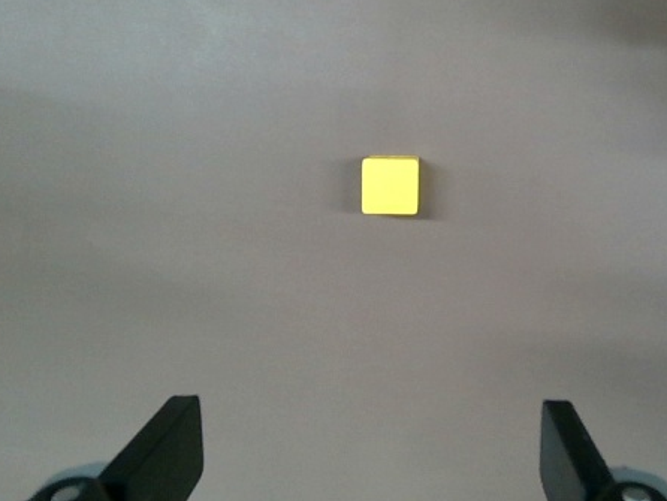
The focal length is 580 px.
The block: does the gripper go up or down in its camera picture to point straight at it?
Up.
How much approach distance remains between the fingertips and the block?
About 35.2 centimeters.
